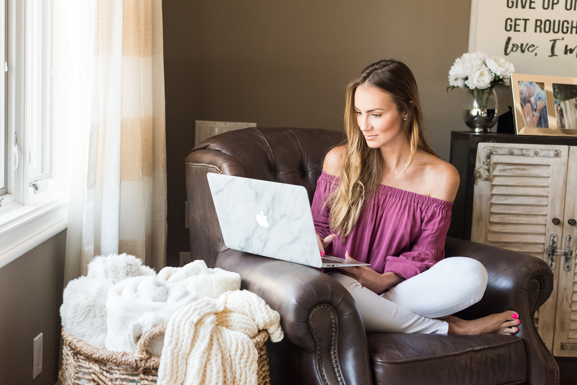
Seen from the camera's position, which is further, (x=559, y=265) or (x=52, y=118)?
(x=559, y=265)

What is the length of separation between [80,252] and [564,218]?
1.86 m

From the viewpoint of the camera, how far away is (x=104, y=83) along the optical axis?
1.45 m

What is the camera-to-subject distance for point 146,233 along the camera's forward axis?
171 centimetres

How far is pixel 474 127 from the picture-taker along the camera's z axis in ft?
6.92

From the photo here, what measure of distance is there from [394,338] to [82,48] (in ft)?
4.11

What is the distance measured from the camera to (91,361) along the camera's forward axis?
3.34 feet

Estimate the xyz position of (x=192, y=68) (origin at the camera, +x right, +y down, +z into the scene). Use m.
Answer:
(-0.46, -0.60, 2.24)

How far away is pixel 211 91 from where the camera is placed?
7.45ft

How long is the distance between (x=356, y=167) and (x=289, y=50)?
3.08 ft

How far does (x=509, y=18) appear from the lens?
7.35 ft

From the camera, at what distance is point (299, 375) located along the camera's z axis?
117 cm

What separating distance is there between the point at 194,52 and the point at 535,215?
1.68 m

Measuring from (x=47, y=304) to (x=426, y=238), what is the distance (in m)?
1.18

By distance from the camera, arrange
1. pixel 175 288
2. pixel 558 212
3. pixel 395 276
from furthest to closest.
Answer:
1. pixel 558 212
2. pixel 395 276
3. pixel 175 288

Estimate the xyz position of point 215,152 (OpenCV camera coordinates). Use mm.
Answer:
(-248, -136, 1595)

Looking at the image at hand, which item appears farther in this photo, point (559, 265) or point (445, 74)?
point (445, 74)

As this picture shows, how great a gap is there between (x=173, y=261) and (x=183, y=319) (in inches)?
55.8

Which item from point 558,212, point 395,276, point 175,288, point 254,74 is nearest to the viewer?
point 175,288

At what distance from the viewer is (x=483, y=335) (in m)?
1.27

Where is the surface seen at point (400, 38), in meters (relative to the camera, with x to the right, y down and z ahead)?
(0.55, -0.76, 2.29)

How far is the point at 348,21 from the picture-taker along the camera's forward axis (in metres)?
2.28

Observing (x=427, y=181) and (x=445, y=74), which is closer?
(x=427, y=181)
